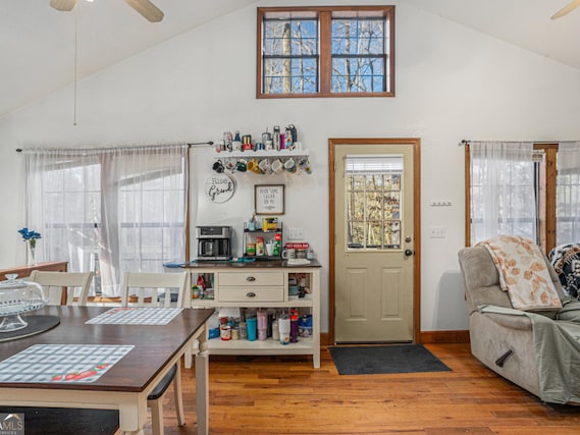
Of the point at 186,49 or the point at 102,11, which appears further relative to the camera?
the point at 186,49

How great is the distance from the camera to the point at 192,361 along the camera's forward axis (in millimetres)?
2679

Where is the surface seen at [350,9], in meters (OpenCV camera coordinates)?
(0.62, -2.15, 3.20)

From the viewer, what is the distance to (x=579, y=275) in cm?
266

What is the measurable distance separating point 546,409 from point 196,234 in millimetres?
3054

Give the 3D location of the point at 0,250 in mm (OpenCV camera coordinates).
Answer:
(-3037, 341, 3200)

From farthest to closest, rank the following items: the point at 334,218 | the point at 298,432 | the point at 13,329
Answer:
the point at 334,218 > the point at 298,432 > the point at 13,329

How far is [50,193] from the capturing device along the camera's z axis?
3171 millimetres

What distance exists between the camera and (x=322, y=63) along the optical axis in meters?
3.22

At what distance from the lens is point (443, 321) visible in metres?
3.19

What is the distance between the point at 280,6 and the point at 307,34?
37 cm

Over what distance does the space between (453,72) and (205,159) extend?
2.70 metres

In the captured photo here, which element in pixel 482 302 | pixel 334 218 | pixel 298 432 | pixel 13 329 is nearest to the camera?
pixel 13 329

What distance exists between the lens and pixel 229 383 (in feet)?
7.82

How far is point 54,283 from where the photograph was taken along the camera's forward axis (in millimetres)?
1985

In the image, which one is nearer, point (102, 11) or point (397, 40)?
point (102, 11)

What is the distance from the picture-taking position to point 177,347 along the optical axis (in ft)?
4.07

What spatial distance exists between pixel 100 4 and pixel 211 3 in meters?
0.98

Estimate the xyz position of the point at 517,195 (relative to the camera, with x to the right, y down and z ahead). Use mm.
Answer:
(2278, -226, 3138)

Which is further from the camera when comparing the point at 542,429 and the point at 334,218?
the point at 334,218

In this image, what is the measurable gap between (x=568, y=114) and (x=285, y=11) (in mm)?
3105

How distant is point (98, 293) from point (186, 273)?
6.07 ft

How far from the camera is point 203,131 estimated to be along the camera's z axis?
3186 mm
